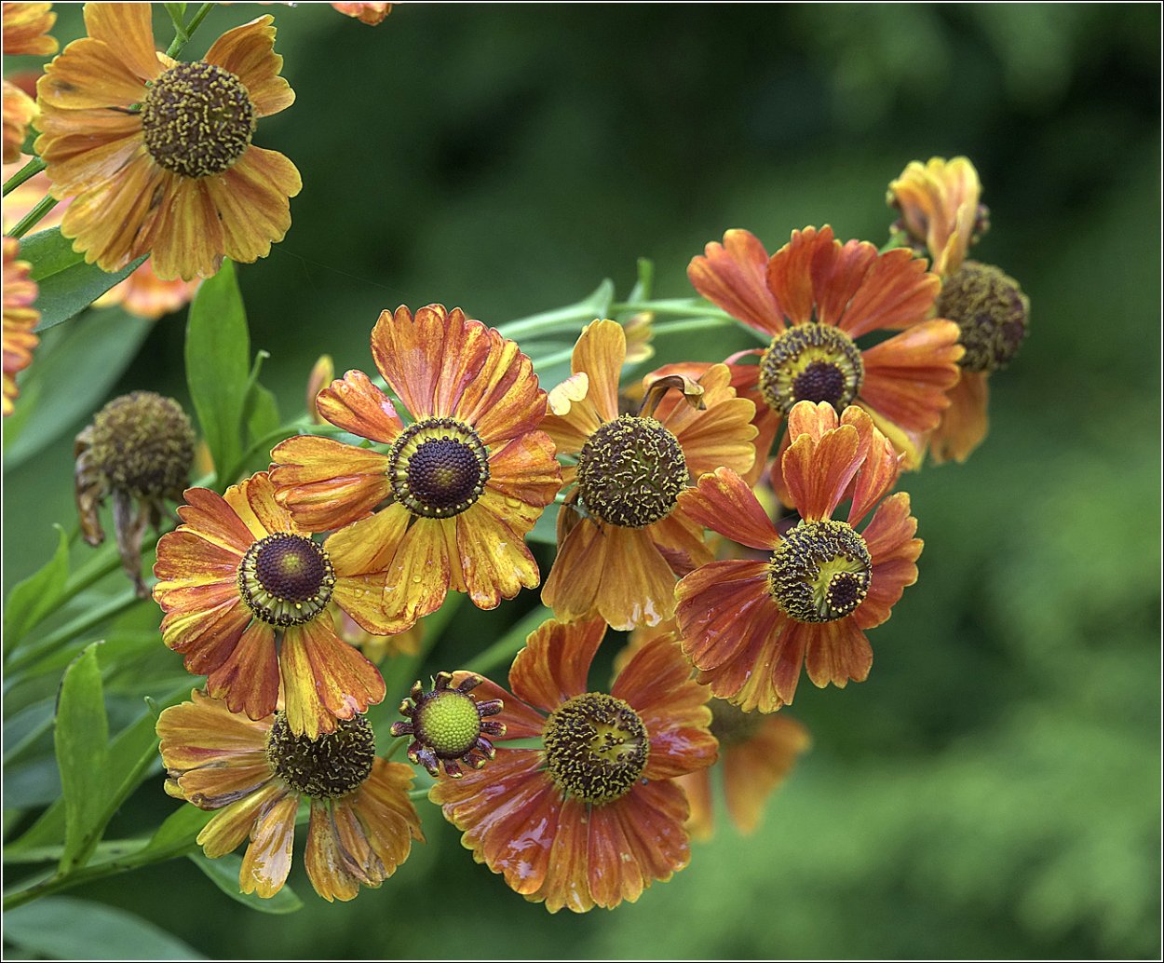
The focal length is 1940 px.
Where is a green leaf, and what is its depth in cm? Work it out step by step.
Location: (82, 756)
Endpoints: (77, 868), (88, 646)
Size in the image = sqrt((88 - 77)^2 + (868 - 646)^2) = 222 px
Real size: about 4.1 cm
Depth = focal length * real size / size in the image = 1940 * 4.1 / 222 = 35.8 cm
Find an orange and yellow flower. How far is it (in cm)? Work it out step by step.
Location: (429, 465)
Endpoints: (406, 628), (443, 308)
Size in the image = sqrt((443 - 406)^2 + (628 - 308)^2) = 322 px
Real size: about 5.3 cm
Depth = focal length * real size / size in the image = 1940 * 5.3 / 322 = 31.9 cm
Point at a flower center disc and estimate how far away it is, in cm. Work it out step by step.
Location: (196, 119)
Endpoints: (177, 172), (218, 66)
Size in the image = sqrt((218 - 177)^2 + (172 - 66)^2) = 114 px
Real size: about 1.9 cm
Depth = focal length * real size / size in the image = 1940 * 1.9 / 114 = 32.3 cm
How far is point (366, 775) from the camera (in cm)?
33.6
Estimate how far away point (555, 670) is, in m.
0.356
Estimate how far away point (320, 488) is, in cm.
31.5
